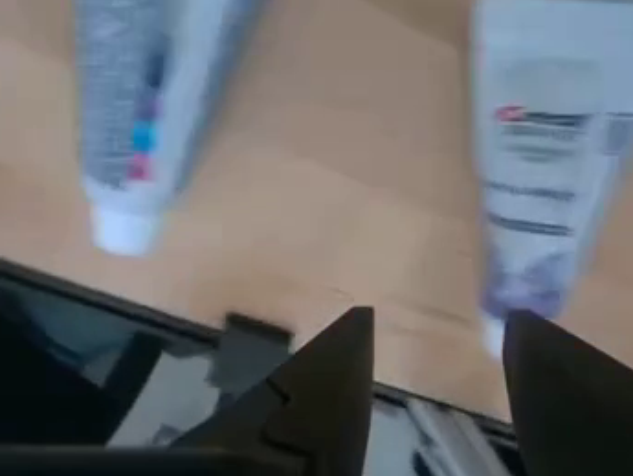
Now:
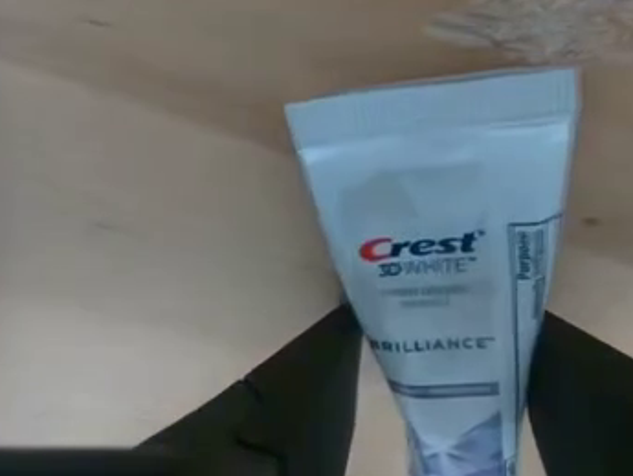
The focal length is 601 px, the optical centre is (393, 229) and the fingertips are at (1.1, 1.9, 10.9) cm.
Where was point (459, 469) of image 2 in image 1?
[526, 288]
